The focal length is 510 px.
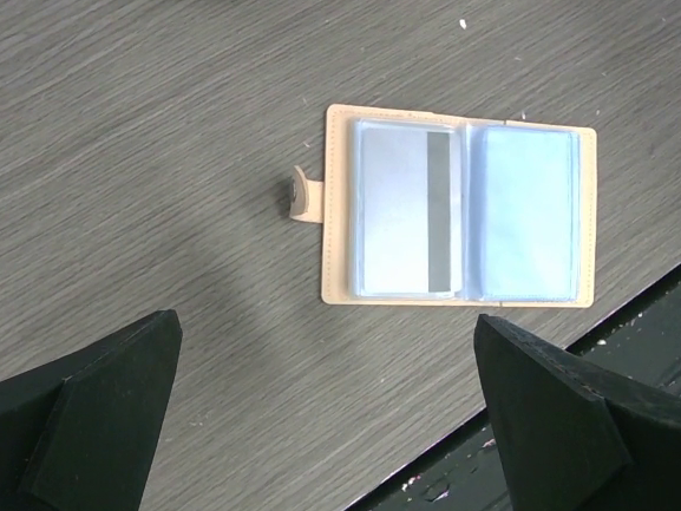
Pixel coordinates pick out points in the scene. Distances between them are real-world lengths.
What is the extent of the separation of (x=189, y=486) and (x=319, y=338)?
0.318 ft

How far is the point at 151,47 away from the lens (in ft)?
0.822

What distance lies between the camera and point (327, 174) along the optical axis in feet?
0.872

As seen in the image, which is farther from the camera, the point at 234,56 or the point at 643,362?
the point at 643,362

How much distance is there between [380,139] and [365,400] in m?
0.138

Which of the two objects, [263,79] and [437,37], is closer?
[263,79]

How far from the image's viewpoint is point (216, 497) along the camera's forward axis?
251 mm

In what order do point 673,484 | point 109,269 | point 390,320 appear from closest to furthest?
point 673,484, point 109,269, point 390,320

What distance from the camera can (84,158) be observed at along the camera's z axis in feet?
0.796

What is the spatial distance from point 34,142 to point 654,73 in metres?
0.349

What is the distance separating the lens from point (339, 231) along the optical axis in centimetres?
26.7

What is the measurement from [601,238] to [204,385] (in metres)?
0.239

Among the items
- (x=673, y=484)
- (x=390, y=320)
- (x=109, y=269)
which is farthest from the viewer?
(x=390, y=320)

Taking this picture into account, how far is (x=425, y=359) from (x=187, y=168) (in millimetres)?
159

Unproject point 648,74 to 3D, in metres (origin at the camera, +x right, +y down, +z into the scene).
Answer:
(0.188, -0.110, 0.311)

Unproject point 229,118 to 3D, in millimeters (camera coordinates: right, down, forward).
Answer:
(-56, -69, 258)

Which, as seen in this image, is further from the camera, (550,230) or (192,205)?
(550,230)

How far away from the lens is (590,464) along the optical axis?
3.31 inches

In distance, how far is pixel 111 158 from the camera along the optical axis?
245 mm

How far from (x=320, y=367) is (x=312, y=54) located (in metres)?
0.163

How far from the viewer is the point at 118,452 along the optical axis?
107mm

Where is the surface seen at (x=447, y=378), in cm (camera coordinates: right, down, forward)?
(5.9, 6.7, 27.9)

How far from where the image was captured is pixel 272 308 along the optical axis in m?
0.259
